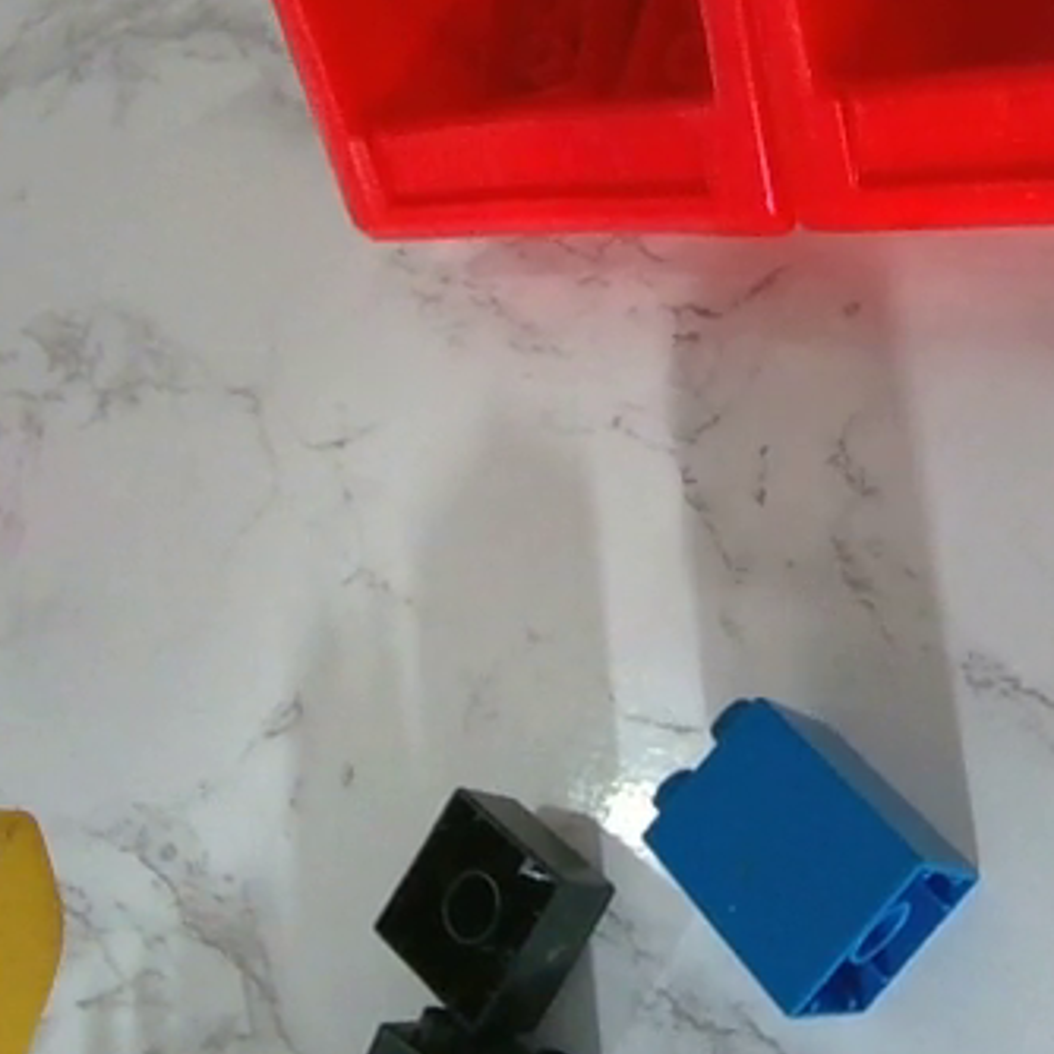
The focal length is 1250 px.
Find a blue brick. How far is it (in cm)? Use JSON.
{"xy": [812, 897], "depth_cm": 19.0}
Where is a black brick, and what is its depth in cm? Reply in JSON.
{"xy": [487, 897], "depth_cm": 22.9}
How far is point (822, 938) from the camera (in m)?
0.187
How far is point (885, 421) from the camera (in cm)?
25.0
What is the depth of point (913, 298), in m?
0.258
